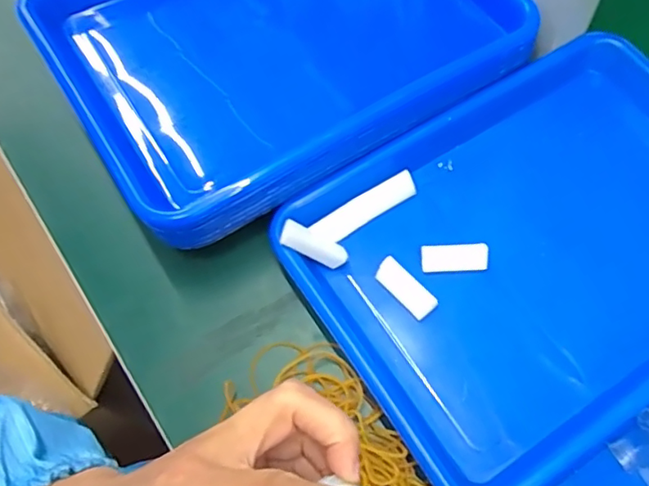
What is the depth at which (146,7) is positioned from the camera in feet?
1.64

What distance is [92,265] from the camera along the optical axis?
1.360ft

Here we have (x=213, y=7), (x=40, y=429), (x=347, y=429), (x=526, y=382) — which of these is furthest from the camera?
(x=213, y=7)

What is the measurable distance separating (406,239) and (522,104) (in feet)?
0.50

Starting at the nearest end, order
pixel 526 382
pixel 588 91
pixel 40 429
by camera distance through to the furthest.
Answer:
pixel 40 429, pixel 526 382, pixel 588 91

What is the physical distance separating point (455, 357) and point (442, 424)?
0.05 m

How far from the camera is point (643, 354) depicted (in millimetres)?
346

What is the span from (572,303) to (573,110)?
167 mm

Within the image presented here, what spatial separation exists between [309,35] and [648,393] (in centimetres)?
42.6

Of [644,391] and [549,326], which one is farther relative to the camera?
[549,326]

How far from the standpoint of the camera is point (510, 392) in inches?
13.69

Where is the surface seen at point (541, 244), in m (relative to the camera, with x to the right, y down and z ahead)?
(0.167, 0.001, 0.408)

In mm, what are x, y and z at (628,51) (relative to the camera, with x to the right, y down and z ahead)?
(243, -153, 428)

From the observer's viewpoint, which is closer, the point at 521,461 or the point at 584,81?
the point at 521,461

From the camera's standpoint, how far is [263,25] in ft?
1.76

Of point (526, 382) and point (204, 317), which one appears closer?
point (526, 382)

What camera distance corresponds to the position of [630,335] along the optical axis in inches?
14.13

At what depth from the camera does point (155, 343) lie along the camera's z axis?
1.264ft

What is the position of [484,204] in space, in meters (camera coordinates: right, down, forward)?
(0.125, -0.030, 0.420)

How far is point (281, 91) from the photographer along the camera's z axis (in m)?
0.59

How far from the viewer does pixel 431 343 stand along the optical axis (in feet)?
1.21

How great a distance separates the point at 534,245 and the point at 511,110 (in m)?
0.12

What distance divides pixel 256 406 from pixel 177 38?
406 millimetres
